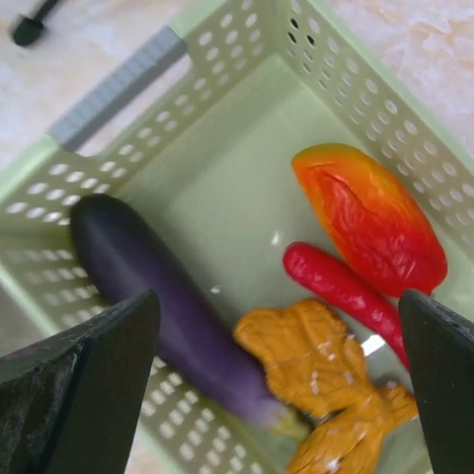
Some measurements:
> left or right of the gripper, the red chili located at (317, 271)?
right
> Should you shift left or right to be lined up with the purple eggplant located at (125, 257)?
left
